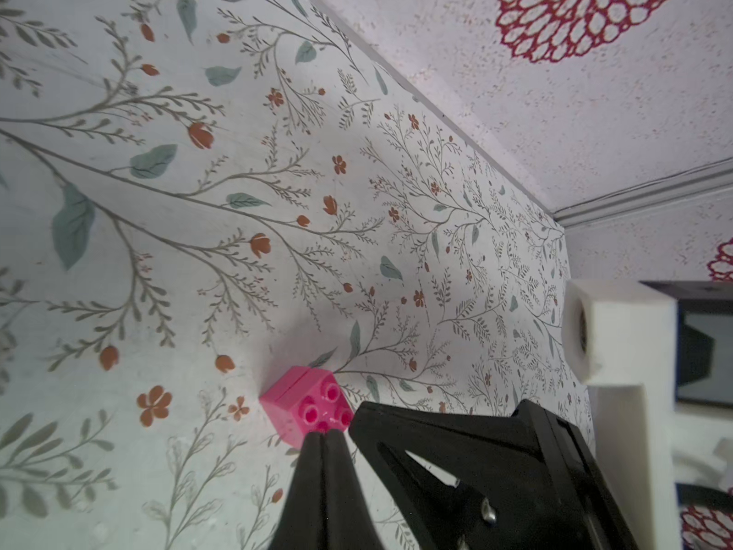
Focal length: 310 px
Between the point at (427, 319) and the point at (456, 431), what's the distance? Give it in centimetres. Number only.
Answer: 17.3
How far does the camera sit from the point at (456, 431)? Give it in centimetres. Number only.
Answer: 13.9
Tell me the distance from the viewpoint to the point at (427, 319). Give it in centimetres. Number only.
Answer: 30.9
